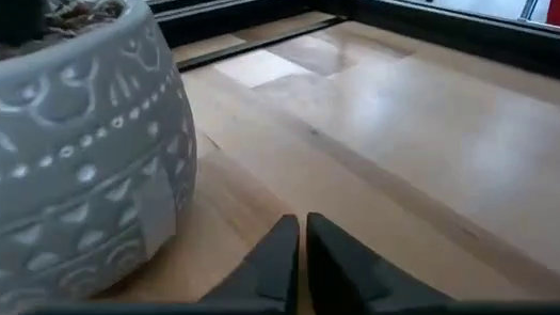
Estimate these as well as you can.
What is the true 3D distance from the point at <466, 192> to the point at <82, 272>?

13.5 centimetres

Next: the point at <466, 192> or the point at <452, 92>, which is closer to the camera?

the point at <466, 192>

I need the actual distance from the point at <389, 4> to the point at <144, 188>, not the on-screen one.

26.8 centimetres

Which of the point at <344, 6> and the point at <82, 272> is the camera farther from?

the point at <344, 6>

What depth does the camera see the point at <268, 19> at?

31.6 centimetres

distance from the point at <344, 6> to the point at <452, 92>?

15.4 centimetres

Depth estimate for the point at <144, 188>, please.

8.7 centimetres

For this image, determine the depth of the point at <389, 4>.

28.5 centimetres

